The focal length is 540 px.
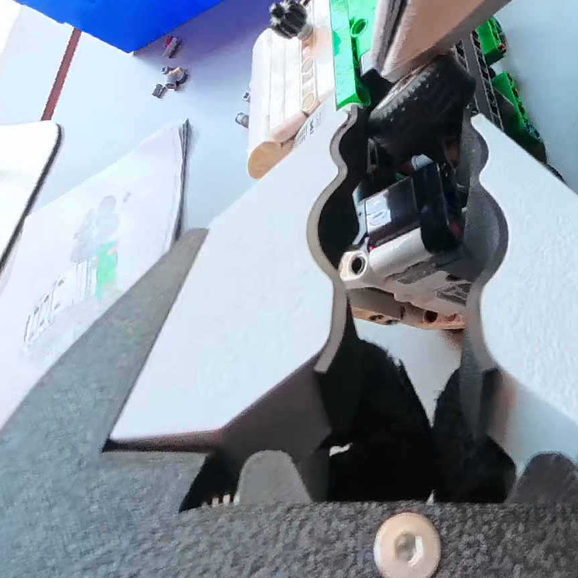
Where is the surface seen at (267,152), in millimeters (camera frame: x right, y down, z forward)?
(-7, -49, 192)

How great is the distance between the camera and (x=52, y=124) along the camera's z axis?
49.7 cm

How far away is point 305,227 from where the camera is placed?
0.10m

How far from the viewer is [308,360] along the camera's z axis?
0.250ft

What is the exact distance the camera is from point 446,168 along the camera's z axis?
0.416ft

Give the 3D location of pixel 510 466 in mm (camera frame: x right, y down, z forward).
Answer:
(67, 52, 163)

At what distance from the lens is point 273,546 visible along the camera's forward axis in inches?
2.26

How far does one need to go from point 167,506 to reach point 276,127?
140mm

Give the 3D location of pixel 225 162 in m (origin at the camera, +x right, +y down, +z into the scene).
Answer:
(-0.035, -0.077, 0.326)

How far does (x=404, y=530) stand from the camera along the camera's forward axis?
0.186 ft

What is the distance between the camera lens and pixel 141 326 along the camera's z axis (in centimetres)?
8.6

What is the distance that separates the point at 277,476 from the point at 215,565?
0.01m

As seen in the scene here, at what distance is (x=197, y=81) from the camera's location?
37.5 cm

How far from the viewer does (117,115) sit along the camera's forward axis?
1.422 feet
